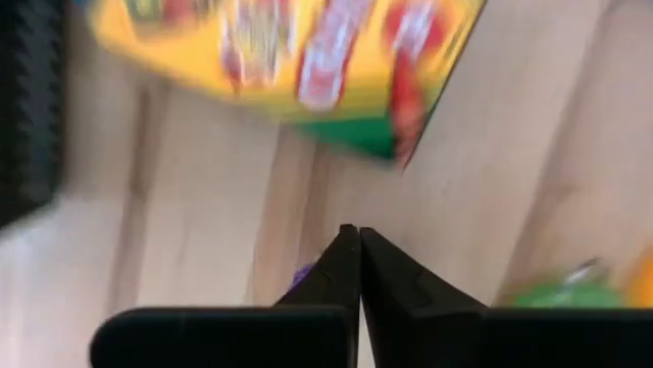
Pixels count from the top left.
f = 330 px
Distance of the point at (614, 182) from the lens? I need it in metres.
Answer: Approximately 0.113m
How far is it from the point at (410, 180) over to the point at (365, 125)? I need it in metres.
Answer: Approximately 0.037m
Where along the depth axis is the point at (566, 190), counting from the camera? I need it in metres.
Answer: Approximately 0.114m
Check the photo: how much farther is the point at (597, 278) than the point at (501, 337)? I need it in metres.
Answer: Approximately 0.083m
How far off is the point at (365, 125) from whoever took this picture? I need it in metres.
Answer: Approximately 0.090m
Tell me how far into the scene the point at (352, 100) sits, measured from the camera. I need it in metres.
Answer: Approximately 0.089m
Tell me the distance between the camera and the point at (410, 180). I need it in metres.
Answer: Approximately 0.118m
